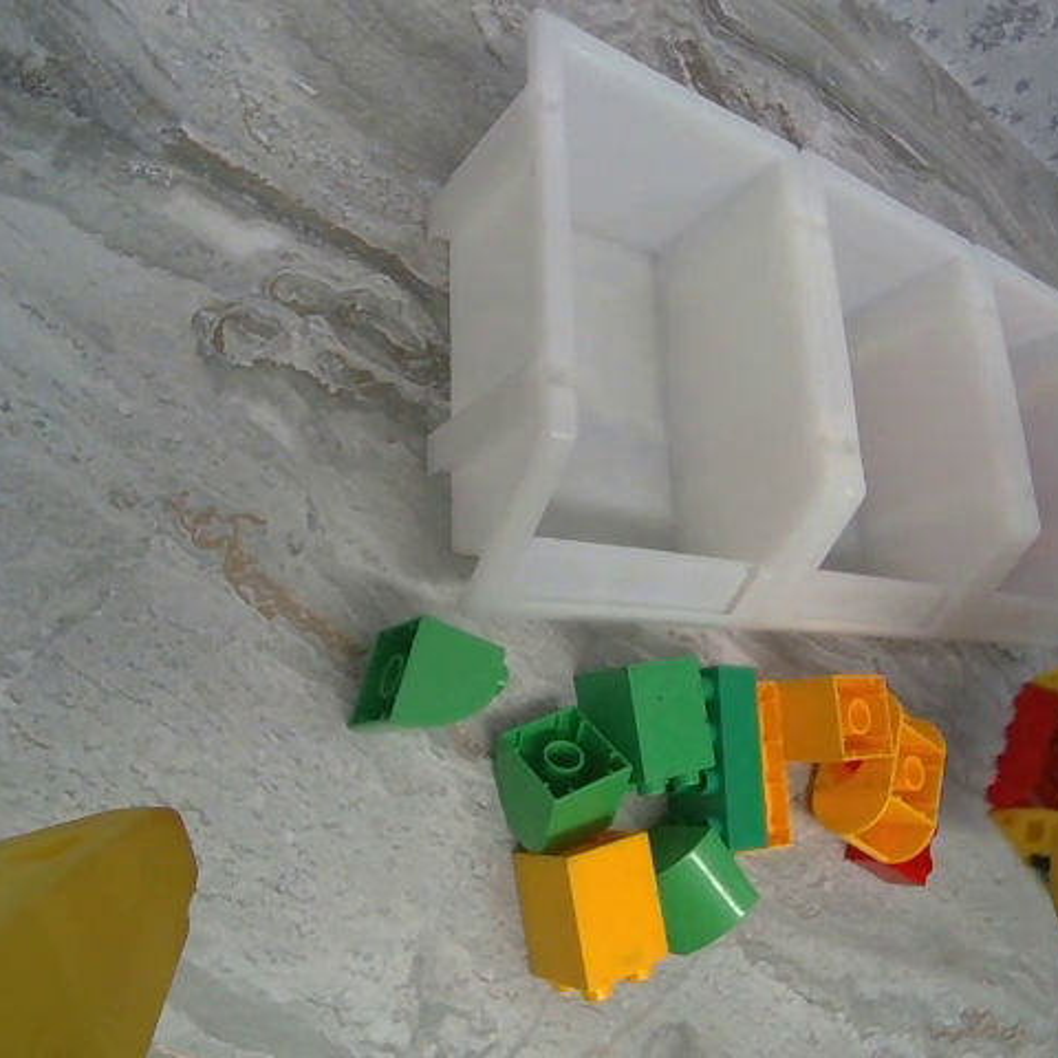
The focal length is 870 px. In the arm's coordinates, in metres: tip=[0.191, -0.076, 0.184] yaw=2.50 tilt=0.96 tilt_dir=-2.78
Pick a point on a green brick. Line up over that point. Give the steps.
Green brick: pixel (563, 781)
Going straight down, the gripper lands at: (218, 830)
Error right in the image: about 0.094 m
Error up in the image: about 0.014 m
Image right, in the arm's axes = (cos(yaw), sin(yaw)) = (cos(2.50), sin(2.50)) = (-0.801, 0.598)
Image up, in the arm's axes = (-sin(yaw), cos(yaw)) = (-0.598, -0.801)
Move = error right * image right + error up * image up = 0.094 * (-0.801, 0.598) + 0.014 * (-0.598, -0.801) = (-0.084, 0.045) m
New position = tip + move = (0.191, -0.076) + (-0.084, 0.045) = (0.107, -0.031) m
Distance to move = sqrt((-0.084)^2 + 0.045^2) = 0.095 m
Already lined up (within 0.02 m)? 0.095 >= 0.02, so no
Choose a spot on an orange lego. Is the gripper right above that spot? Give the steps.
Orange lego: pixel (591, 913)
Going straight down, the gripper lands at: (218, 830)
Error right in the image: about 0.100 m
Error up in the image: about -0.024 m
Image right, in the arm's axes = (cos(yaw), sin(yaw)) = (cos(2.50), sin(2.50)) = (-0.801, 0.598)
Image up, in the arm's axes = (-sin(yaw), cos(yaw)) = (-0.598, -0.801)
Move = error right * image right + error up * image up = 0.100 * (-0.801, 0.598) + (-0.024) * (-0.598, -0.801) = (-0.066, 0.079) m
New position = tip + move = (0.191, -0.076) + (-0.066, 0.079) = (0.125, 0.003) m
Distance to move = sqrt((-0.066)^2 + 0.079^2) = 0.103 m
Lined up (within 0.02 m)? 0.103 >= 0.02, so no
